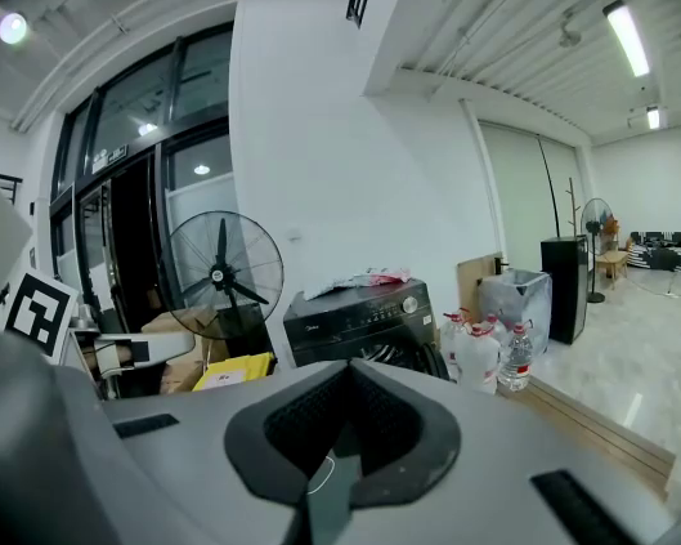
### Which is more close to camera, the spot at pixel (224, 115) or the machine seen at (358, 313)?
the machine seen at (358, 313)

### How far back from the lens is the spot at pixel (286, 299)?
1.39 m

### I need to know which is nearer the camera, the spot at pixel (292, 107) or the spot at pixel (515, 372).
the spot at pixel (515, 372)

